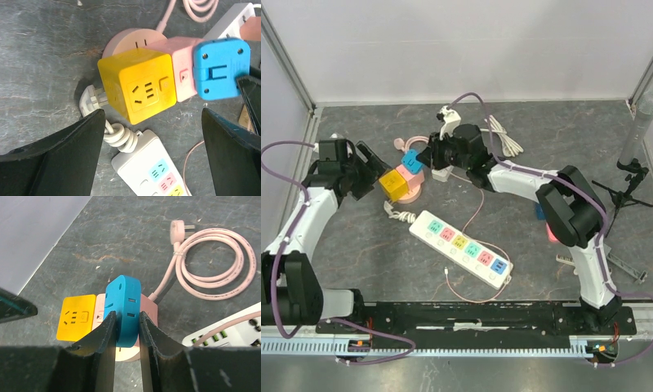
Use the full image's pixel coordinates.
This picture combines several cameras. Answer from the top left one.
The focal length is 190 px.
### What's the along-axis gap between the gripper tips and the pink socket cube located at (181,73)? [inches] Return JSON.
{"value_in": 2.5}

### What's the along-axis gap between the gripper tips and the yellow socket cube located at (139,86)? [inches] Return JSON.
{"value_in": 1.5}

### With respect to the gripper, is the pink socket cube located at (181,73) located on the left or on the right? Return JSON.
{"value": "right"}

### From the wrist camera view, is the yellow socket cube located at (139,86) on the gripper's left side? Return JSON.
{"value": true}

